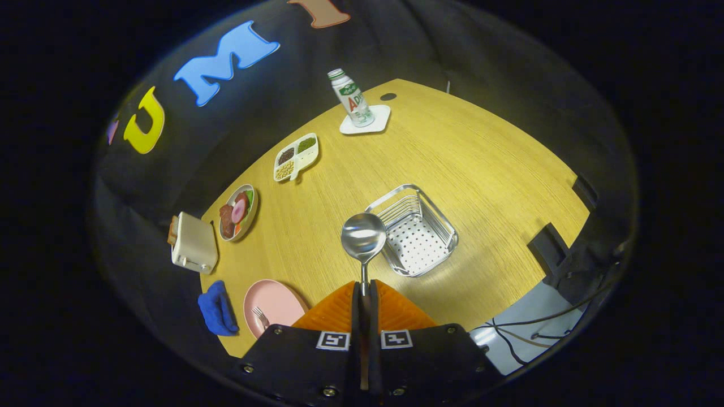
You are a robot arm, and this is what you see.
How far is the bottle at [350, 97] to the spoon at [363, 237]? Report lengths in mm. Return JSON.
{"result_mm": 404}
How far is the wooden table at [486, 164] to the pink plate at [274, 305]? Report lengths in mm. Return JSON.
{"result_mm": 512}
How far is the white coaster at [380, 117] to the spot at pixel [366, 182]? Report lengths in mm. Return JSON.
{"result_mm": 243}
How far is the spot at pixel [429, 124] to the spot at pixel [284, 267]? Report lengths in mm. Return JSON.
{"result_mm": 487}
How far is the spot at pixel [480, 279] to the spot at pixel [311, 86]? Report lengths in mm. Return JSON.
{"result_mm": 736}
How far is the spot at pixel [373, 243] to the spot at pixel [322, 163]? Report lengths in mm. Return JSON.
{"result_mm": 358}
